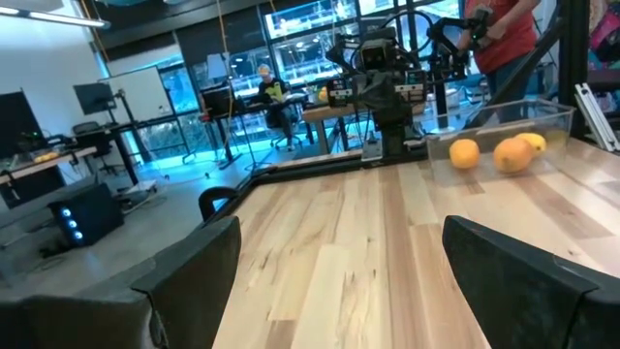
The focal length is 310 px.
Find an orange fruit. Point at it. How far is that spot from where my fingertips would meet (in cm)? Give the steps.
Where the fingertips would meet: at (342, 233), depth: about 11.0 cm
Orange fruit: at (463, 148), depth: about 54.9 cm
Forward = object depth - fingertip depth = 54.9 - 11.0 = 43.9 cm
Right of the fingertips: about 25.4 cm
Down from the fingertips: about -7.0 cm
Total distance = sqrt(forward^2 + right^2 + down^2) = sqrt(43.9^2 + 25.4^2 + (-7.0)^2) = 51.2 cm
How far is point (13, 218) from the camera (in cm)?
273.2
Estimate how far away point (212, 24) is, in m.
4.393
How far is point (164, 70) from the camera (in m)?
4.602
